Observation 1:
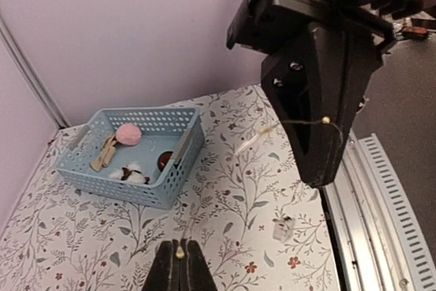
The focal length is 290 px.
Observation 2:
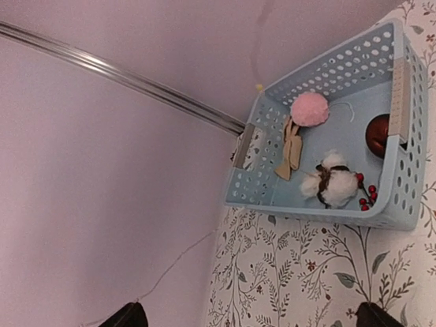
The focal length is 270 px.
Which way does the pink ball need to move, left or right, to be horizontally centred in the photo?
left
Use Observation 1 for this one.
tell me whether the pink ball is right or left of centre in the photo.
left
